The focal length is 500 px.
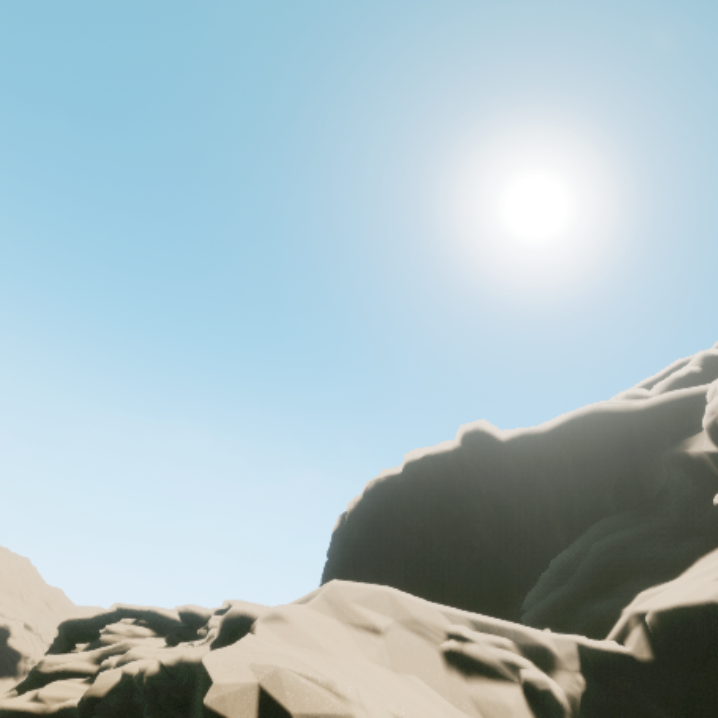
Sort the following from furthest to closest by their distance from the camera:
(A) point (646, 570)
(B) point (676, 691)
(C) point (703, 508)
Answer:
1. (C) point (703, 508)
2. (A) point (646, 570)
3. (B) point (676, 691)

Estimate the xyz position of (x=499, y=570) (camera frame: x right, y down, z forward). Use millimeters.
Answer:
(7568, 11061, 28264)

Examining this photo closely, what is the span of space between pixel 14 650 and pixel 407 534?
5554cm

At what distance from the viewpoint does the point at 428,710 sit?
8075mm

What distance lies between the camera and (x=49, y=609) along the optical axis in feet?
247

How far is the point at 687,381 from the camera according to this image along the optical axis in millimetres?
29781

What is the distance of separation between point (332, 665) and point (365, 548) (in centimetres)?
2635

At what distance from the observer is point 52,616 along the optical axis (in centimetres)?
7460

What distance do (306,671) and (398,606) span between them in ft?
16.8

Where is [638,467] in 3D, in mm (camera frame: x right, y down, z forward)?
(13320, 5003, 24458)

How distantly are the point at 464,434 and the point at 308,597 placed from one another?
2285 centimetres

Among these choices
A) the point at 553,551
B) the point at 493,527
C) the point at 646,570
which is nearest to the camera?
the point at 646,570

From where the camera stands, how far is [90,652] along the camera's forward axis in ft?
54.6

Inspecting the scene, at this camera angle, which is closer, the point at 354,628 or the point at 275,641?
the point at 275,641

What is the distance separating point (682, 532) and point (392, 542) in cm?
1744

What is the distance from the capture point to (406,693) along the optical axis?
8254mm

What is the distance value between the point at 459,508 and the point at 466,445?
12.1 ft

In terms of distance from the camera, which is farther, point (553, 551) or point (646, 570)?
point (553, 551)

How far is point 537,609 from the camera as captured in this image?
1742cm

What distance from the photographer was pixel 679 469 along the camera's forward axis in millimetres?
21867

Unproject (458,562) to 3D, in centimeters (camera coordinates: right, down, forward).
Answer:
(554, 1096, 2911)

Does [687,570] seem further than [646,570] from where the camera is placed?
No

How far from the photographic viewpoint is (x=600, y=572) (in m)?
18.4
